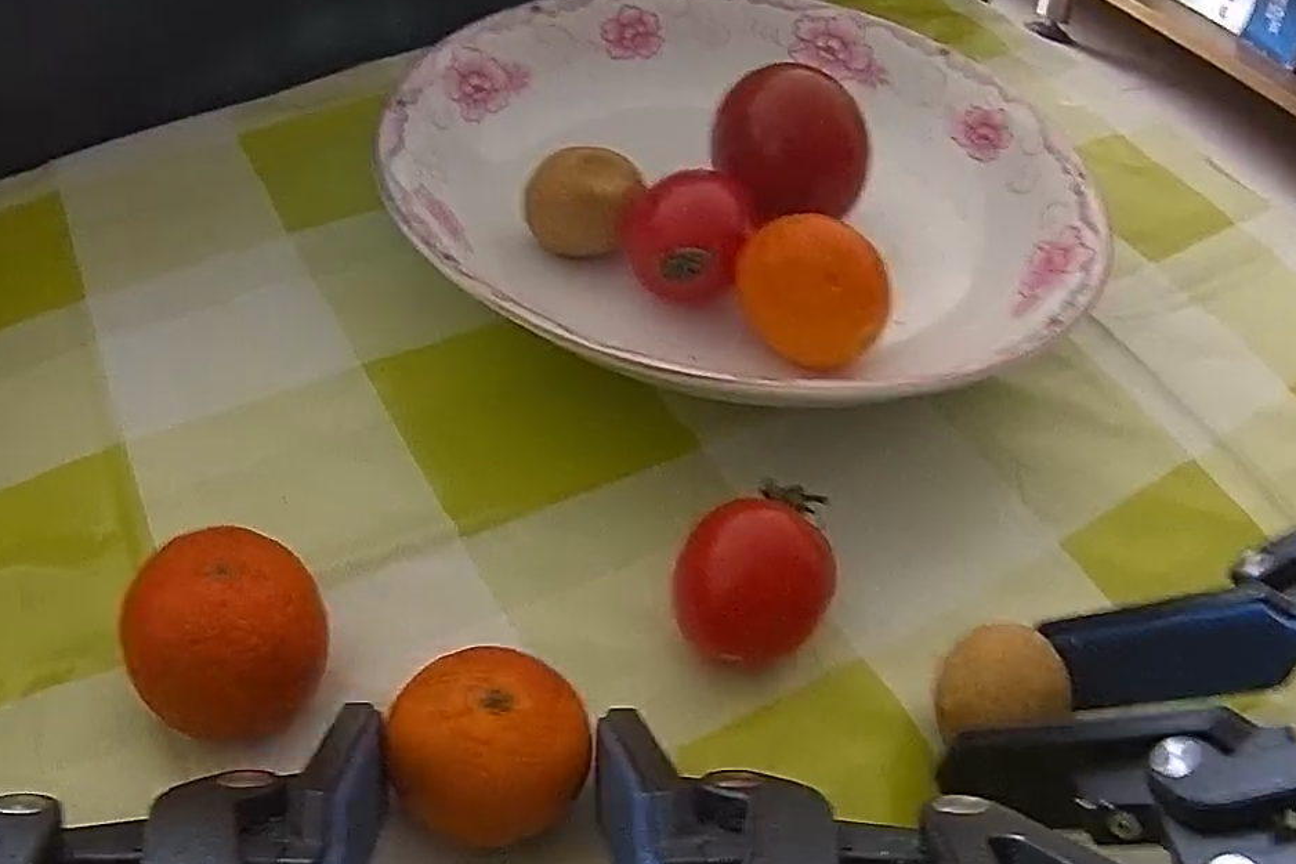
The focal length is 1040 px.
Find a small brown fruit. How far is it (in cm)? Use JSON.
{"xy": [580, 188], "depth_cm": 22.6}
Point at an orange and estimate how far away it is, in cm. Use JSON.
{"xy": [488, 737], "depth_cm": 13.7}
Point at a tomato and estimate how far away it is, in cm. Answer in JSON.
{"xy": [757, 568], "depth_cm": 16.7}
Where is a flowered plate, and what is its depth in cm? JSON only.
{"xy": [980, 208], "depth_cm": 24.7}
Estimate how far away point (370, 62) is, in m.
0.317
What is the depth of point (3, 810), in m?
0.093
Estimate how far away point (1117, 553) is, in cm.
19.0
